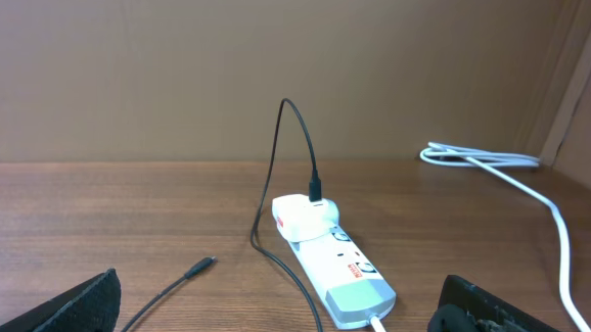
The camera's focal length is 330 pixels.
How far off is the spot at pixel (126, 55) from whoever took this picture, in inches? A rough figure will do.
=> 21 in
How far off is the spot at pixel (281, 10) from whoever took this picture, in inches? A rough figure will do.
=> 21 in
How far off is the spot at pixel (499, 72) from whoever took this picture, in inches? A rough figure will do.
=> 24 in
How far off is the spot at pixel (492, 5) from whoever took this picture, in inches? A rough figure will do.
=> 22 in
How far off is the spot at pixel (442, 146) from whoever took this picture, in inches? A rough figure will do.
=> 26 in
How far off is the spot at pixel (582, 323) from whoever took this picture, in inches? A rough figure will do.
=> 12 in
